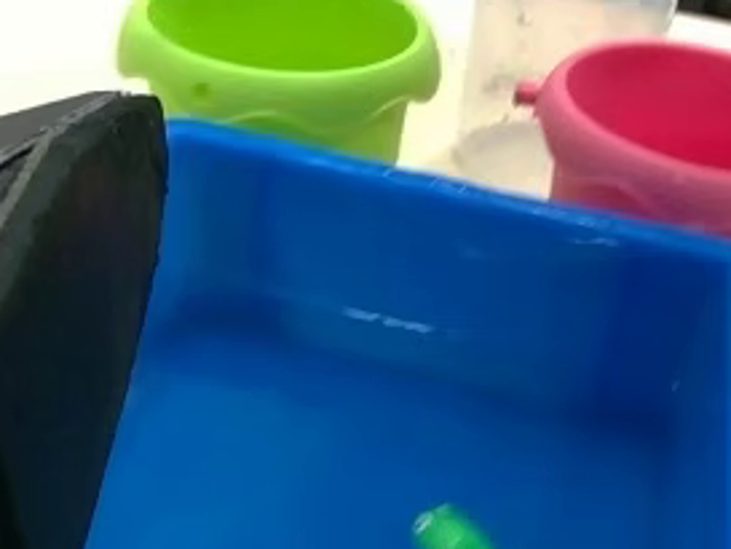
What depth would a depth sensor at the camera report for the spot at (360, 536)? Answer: about 28.0 cm
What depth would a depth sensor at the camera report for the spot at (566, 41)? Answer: about 40.1 cm
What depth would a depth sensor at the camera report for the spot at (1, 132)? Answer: about 7.9 cm
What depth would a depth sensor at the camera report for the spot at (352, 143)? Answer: about 35.1 cm
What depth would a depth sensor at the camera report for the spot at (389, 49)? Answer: about 39.2 cm
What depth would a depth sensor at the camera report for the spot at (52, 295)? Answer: about 7.1 cm
